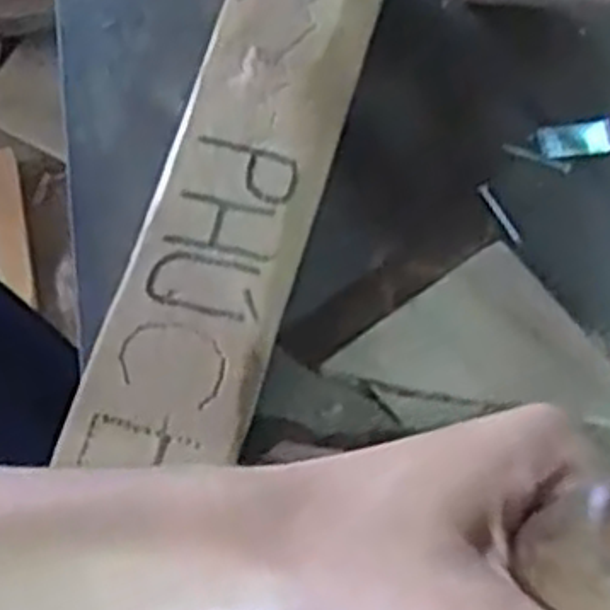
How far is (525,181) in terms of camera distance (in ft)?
1.87

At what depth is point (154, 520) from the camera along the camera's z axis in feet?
0.98

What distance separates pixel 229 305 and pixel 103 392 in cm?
6.8

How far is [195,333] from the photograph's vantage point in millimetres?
477

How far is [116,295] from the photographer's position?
48.3cm

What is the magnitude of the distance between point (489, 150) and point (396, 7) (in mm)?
94

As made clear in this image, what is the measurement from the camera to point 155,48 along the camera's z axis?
576mm

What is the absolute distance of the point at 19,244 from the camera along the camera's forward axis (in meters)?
1.39

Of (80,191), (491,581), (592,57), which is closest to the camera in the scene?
(491,581)

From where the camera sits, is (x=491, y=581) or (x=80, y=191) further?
(x=80, y=191)

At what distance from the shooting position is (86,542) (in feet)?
0.97

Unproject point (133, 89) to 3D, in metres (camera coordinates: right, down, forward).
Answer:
(-0.088, -0.110, 0.566)

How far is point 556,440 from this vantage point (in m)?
0.29

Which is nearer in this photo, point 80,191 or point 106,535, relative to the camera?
point 106,535

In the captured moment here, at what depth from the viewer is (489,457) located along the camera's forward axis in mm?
291

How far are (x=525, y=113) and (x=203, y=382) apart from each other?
233mm

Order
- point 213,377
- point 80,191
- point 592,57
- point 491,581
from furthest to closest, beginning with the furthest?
point 592,57
point 80,191
point 213,377
point 491,581

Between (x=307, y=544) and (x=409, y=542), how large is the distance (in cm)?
2.9

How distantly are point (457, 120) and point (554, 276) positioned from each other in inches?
3.80

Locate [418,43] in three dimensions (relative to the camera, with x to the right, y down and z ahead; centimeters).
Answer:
(5.7, -13.5, 59.9)

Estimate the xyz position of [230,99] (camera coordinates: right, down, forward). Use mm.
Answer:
(-36, -97, 532)

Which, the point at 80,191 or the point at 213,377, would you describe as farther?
the point at 80,191

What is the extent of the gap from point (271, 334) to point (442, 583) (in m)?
0.22
